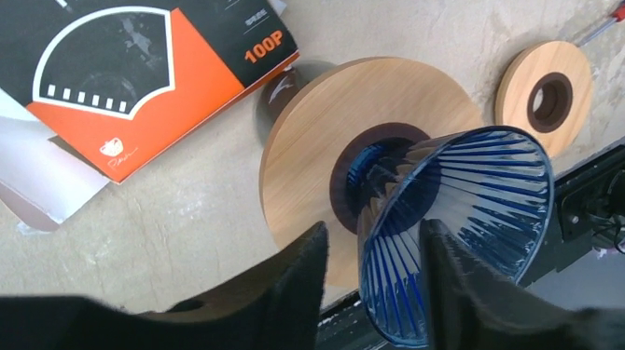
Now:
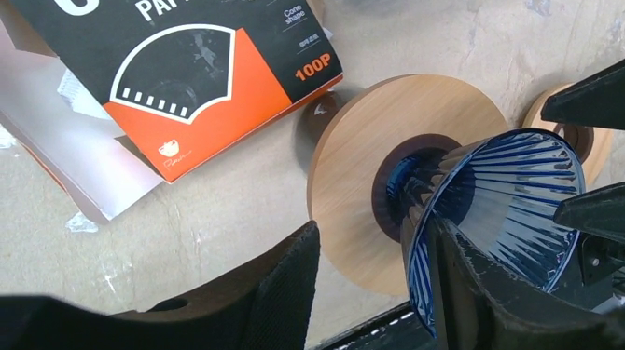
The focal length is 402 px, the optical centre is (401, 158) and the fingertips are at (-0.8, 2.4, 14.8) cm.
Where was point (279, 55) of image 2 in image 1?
[224, 36]
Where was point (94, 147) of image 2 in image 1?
[27, 149]
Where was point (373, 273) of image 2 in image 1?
[339, 269]
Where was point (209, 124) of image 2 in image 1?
[153, 118]
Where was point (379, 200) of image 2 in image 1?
[339, 196]
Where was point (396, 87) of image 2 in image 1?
[349, 75]
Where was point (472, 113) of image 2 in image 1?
[434, 97]
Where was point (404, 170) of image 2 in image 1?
[368, 157]
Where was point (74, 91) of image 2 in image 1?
out of view
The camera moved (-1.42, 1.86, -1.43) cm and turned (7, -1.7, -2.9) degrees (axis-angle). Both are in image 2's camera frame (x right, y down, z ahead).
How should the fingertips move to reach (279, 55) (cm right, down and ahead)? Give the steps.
Match in image 1: (224, 36)
Lens distortion: small
Corrected for the turn = (224, 36) rotated by (-7, 1.7, 2.9) degrees = (248, 81)
Shift in x = 248 - 279 = -31 px
Pixels from centre = 248 - 401 = -153 px
Depth = (focal length · move right - pixels from centre · move ahead) / shift = (402 · (-1.42) - (-153) · (-1.43)) / (-31) = (-570.84 - 218.79) / (-31) = -789.63 / (-31) = 25.5 cm
Right of the camera = (x - centre x) · depth / focal length = (279 - 401) · 25.5 / 402 = -7.7 cm
Down from the camera = (y - centre y) · depth / focal length = (55 - 158) · 25.5 / 402 = -6.5 cm
From the fingertips = (right, down, depth) - fingertips = (-7.7, -6.5, 25.5) - (-0.8, 2.4, 14.8) = (-6.9, -8.9, 10.7) cm
Would closing now pinch that exact spot? no
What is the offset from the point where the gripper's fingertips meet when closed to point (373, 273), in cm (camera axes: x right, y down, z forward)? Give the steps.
Match in image 1: (339, 269)
Lens distortion: small
Corrected for the turn = (339, 269) rotated by (-7, 1.7, 2.9) degrees = (342, 320)
Shift in y = 320 - 273 = 47 px
Pixels from centre = 320 - 158 = 162 px
Depth = (focal length · move down - pixels from centre · move ahead) / shift = (402 · 1.86 - 162 · (-1.43)) / 47 = (747.72 - (-231.66)) / 47 = 979.38 / 47 = 20.8 cm
Right of the camera = (x - centre x) · depth / focal length = (373 - 401) · 20.8 / 402 = -1.4 cm
Down from the camera = (y - centre y) · depth / focal length = (273 - 158) · 20.8 / 402 = 6.0 cm
From the fingertips = (right, down, depth) - fingertips = (-1.4, 6.0, 20.8) - (-0.8, 2.4, 14.8) = (-0.6, 3.6, 6.0) cm
Would closing now pinch that exact spot? no
